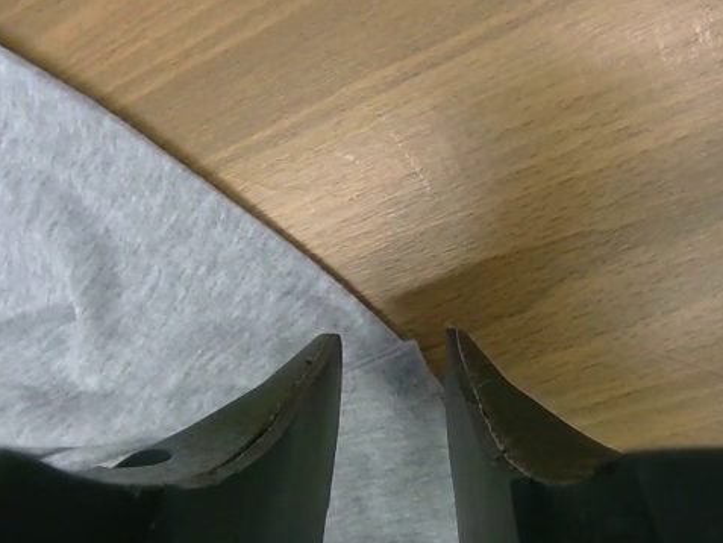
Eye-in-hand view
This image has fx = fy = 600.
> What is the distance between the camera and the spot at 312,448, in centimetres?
Close to 10.7 cm.
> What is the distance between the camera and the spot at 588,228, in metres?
Its depth is about 0.143 m.
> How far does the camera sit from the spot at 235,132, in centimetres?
It's 16.8 cm away.
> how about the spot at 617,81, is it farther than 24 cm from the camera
Nope.
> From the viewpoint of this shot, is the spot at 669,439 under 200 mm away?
Yep.
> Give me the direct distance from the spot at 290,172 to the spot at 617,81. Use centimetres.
I get 8.6 cm.
